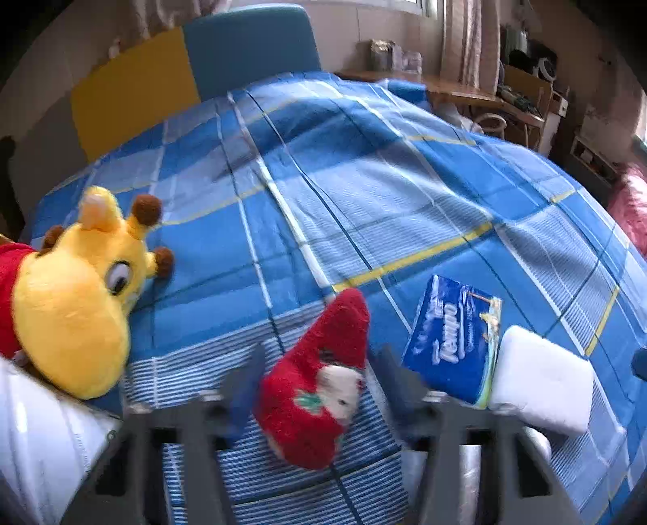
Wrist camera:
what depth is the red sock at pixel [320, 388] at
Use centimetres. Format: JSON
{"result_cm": 10.4}

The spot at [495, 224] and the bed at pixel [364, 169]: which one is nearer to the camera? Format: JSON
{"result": "spot at [495, 224]"}

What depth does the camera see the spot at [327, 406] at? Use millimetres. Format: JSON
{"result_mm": 100}

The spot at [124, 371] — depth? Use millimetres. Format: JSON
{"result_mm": 135}

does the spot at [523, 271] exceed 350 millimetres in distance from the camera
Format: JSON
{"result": false}

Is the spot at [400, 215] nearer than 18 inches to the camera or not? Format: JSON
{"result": true}

